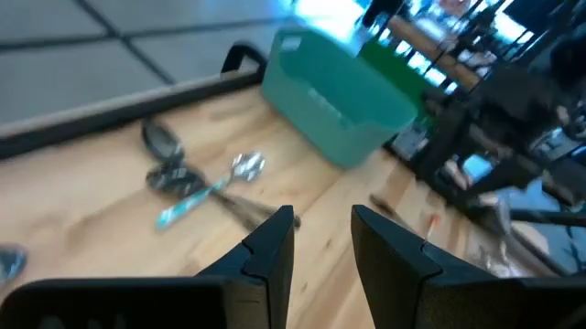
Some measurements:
The TCP must translate sideways to align with the light-blue-handled spoon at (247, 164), by 7.9 cm left.
The light-blue-handled spoon has a depth from the camera of 41.9 cm.
